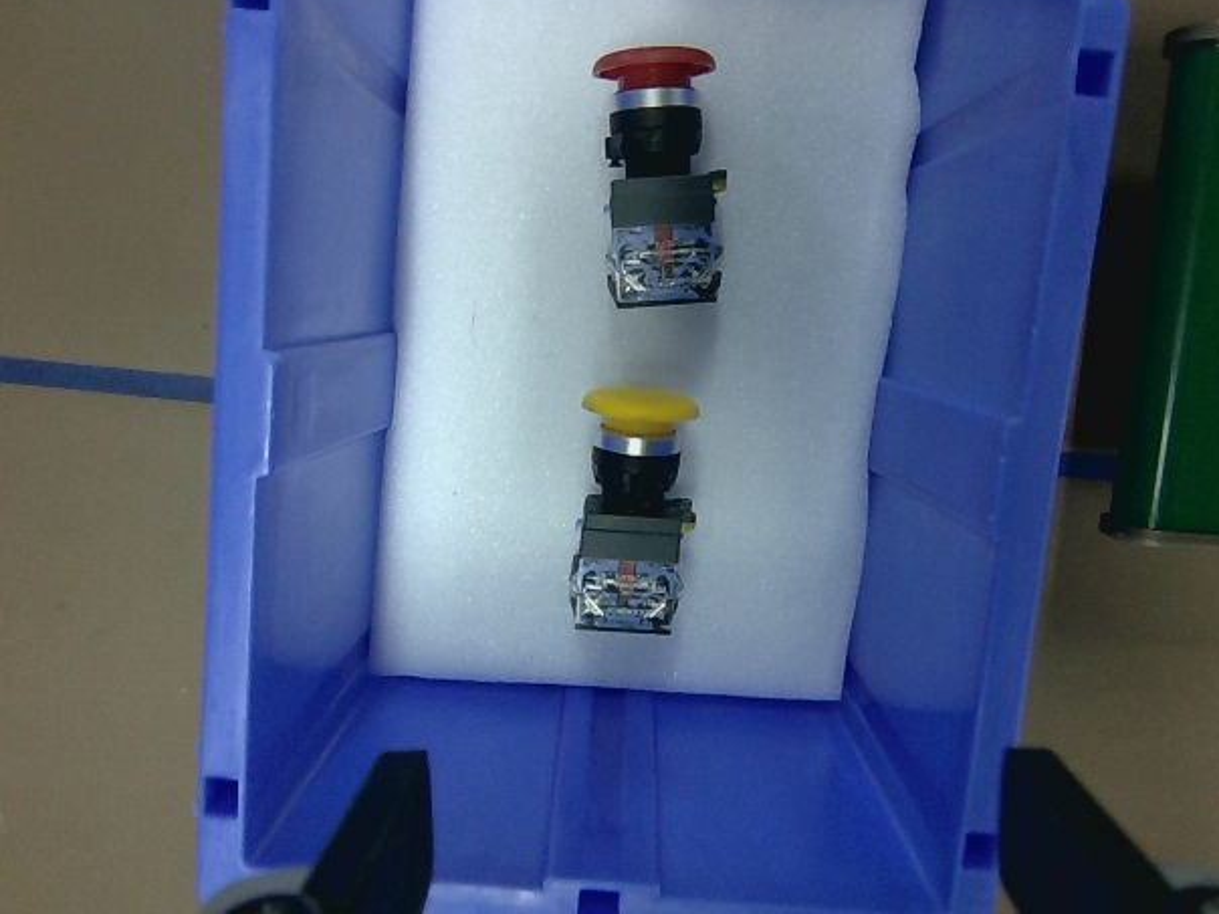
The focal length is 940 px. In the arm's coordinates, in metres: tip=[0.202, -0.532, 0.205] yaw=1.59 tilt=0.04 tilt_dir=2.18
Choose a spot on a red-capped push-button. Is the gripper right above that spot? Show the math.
Red-capped push-button: at (658, 172)
Where the gripper would land: (677, 569)
Offset right in the picture ≈ -0.004 m
Offset up in the picture ≈ 0.127 m
Picture right, in the arm's axes = (cos(yaw), sin(yaw)) = (cos(1.59), sin(1.59)) = (-0.019, 1.000)
Picture up, in the arm's axes = (-sin(yaw), cos(yaw)) = (-1.000, -0.019)
Move = offset right × picture right + offset up × picture up = -0.004 × (-0.019, 1.000) + 0.127 × (-1.000, -0.019) = (-0.127, -0.006) m
Goal = tip + move = (0.202, -0.532) + (-0.127, -0.006) = (0.075, -0.538) m
Distance to move = √((-0.127)² + (-0.006)²) = 0.127 m
Lined up (within 0.02 m)? 0.127 ≥ 0.02, so no
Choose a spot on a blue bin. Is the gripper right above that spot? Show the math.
Blue bin: at (303, 553)
Where the gripper would land: (677, 569)
Offset right in the picture ≈ -0.106 m
Offset up in the picture ≈ 0.018 m
Picture right, in the arm's axes = (cos(yaw), sin(yaw)) = (cos(1.59), sin(1.59)) = (-0.019, 1.000)
Picture up, in the arm's axes = (-sin(yaw), cos(yaw)) = (-1.000, -0.019)
Move = offset right × picture right + offset up × picture up = -0.106 × (-0.019, 1.000) + 0.018 × (-1.000, -0.019) = (-0.016, -0.106) m
Goal = tip + move = (0.202, -0.532) + (-0.016, -0.106) = (0.186, -0.638) m
Distance to move = √((-0.016)² + (-0.106)²) = 0.107 m
Lined up (within 0.02 m)? 0.107 ≥ 0.02, so no
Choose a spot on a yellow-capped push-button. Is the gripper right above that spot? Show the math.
Yellow-capped push-button: at (636, 517)
Where the gripper would land: (677, 569)
Offset right in the picture ≈ -0.013 m
Offset up in the picture ≈ 0.018 m
Picture right, in the arm's axes = (cos(yaw), sin(yaw)) = (cos(1.59), sin(1.59)) = (-0.019, 1.000)
Picture up, in the arm's axes = (-sin(yaw), cos(yaw)) = (-1.000, -0.019)
Move = offset right × picture right + offset up × picture up = -0.013 × (-0.019, 1.000) + 0.018 × (-1.000, -0.019) = (-0.018, -0.013) m
Goal = tip + move = (0.202, -0.532) + (-0.018, -0.013) = (0.184, -0.545) m
Distance to move = √((-0.018)² + (-0.013)²) = 0.022 m
Lined up (within 0.02 m)? 0.022 ≥ 0.02, so no
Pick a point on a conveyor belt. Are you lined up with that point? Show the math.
Conveyor belt: at (1211, 251)
Where the gripper would land: (677, 569)
Offset right in the picture ≈ 0.166 m
Offset up in the picture ≈ 0.099 m
Picture right, in the arm's axes = (cos(yaw), sin(yaw)) = (cos(1.59), sin(1.59)) = (-0.019, 1.000)
Picture up, in the arm's axes = (-sin(yaw), cos(yaw)) = (-1.000, -0.019)
Move = offset right × picture right + offset up × picture up = 0.166 × (-0.019, 1.000) + 0.099 × (-1.000, -0.019) = (-0.102, 0.164) m
Goal = tip + move = (0.202, -0.532) + (-0.102, 0.164) = (0.100, -0.368) m
Distance to move = √((-0.102)² + 0.164²) = 0.193 m
Lined up (within 0.02 m)? 0.193 ≥ 0.02, so no
